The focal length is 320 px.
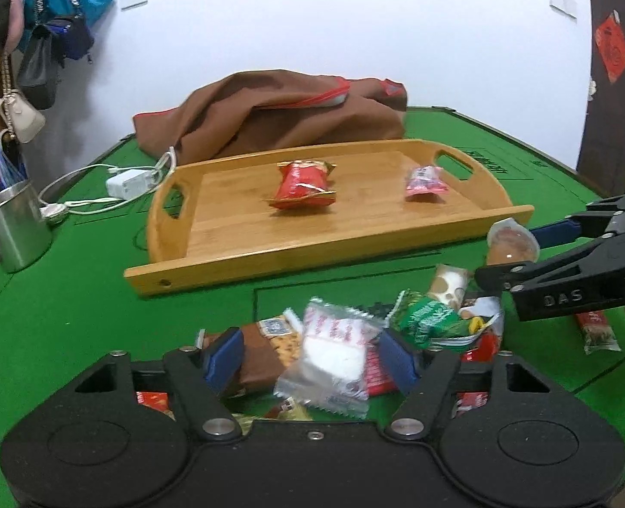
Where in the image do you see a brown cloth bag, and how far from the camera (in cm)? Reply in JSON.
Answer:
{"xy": [274, 113], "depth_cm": 42.8}

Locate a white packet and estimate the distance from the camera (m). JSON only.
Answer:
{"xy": [334, 354], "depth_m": 0.151}

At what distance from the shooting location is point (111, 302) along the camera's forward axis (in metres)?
0.232

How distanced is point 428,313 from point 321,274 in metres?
0.103

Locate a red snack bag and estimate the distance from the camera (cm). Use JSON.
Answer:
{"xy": [304, 187], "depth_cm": 30.0}

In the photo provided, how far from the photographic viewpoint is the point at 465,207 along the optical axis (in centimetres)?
31.5

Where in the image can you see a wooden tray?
(239, 247)

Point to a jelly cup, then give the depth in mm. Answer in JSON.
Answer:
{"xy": [511, 243], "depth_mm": 213}

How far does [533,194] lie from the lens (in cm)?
37.3

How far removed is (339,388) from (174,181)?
1.018ft

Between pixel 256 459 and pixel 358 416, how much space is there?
0.106 metres

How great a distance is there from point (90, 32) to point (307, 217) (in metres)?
0.729

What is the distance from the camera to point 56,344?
0.621 feet

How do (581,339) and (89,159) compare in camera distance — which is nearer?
(581,339)

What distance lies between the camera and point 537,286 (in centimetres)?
13.2

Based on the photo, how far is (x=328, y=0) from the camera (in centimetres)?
69.0

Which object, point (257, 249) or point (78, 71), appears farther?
point (78, 71)

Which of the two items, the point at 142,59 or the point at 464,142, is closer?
the point at 464,142

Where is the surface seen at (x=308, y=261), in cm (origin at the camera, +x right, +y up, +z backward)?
(-0.3, -0.6, -24.7)

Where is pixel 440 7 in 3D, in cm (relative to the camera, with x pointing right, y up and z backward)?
(38.9, 75.8, -71.1)

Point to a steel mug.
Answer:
(13, 230)

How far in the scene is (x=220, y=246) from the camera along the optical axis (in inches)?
10.77

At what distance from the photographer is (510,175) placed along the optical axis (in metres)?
0.426
